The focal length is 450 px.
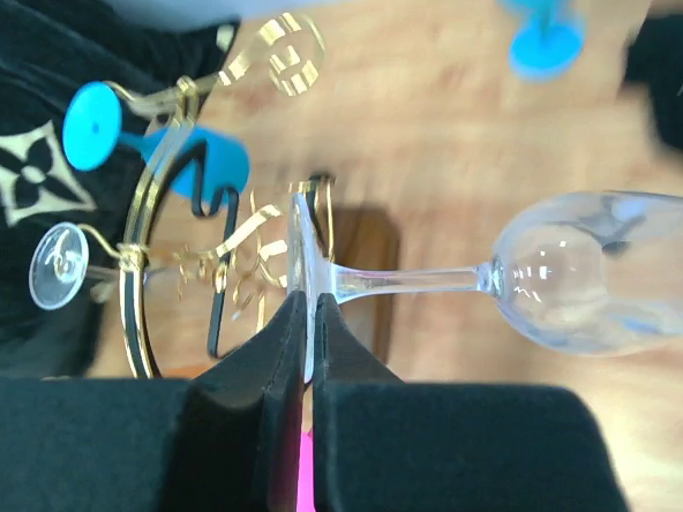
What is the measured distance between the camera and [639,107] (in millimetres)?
438

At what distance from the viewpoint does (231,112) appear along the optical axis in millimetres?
699

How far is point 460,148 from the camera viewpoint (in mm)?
514

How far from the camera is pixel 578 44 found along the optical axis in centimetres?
47.6

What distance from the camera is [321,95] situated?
62.4 cm

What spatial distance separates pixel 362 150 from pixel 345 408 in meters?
0.561

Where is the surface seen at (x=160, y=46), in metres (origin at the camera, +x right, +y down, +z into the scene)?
(-0.281, -0.325, 0.678)

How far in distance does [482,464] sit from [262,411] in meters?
0.033

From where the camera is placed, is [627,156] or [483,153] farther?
[483,153]

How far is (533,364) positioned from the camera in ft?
1.424

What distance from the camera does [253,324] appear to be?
1.944 ft

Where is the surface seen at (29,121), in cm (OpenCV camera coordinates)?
(-40.6, -17.5, 56.4)

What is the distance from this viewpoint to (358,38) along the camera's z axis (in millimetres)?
616

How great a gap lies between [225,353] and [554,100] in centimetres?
50.1

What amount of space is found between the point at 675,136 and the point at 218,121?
59.3 cm

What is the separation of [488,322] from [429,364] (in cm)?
7.6

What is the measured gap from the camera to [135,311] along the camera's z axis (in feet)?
0.948

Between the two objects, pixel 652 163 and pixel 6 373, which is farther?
pixel 6 373

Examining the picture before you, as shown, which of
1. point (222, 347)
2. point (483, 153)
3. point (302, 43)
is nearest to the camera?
point (483, 153)

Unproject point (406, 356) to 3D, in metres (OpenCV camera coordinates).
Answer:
(0.070, 0.109, 0.491)

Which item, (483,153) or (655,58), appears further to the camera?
(483,153)

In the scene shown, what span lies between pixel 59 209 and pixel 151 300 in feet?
0.606

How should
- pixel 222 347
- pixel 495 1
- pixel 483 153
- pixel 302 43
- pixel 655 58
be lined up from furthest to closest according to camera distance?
pixel 302 43
pixel 222 347
pixel 495 1
pixel 483 153
pixel 655 58
